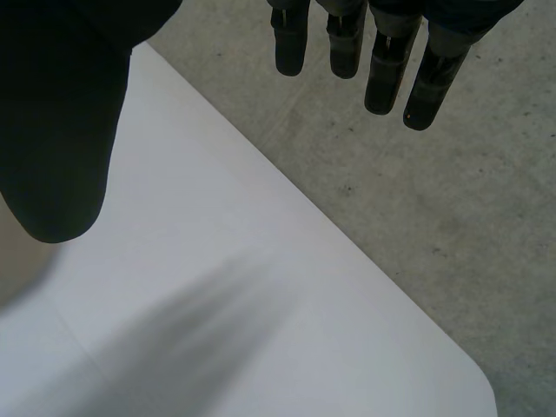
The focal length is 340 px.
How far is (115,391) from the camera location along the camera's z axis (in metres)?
0.253

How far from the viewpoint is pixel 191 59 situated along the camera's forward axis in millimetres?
806

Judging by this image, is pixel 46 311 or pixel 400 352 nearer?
pixel 46 311

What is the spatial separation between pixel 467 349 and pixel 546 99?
461 mm

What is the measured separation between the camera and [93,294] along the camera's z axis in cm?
29.6

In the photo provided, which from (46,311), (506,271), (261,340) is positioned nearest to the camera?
(46,311)

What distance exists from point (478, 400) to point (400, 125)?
47.9cm

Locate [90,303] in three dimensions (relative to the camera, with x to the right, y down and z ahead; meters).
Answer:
(-0.157, 0.084, 0.289)

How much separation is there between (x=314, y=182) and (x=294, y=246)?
0.722 feet

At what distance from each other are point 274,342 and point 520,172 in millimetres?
492

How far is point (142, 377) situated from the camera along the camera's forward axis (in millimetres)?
270

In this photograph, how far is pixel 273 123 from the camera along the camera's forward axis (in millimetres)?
744

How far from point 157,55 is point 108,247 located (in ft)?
2.078

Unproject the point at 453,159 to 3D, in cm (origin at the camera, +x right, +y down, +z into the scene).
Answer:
(31.6, -8.2, 60.0)

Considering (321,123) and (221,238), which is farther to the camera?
(321,123)

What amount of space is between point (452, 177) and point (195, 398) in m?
0.544

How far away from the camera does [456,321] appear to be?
0.649 meters

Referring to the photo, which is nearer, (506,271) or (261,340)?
(261,340)

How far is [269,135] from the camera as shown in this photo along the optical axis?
0.753 m

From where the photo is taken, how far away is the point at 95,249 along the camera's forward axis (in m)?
0.330

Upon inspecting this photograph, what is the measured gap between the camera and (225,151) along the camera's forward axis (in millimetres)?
652

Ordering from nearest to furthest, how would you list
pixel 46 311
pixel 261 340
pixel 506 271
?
1. pixel 46 311
2. pixel 261 340
3. pixel 506 271

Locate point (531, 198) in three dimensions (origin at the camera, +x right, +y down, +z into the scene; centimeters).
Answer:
(42.3, -1.2, 55.9)
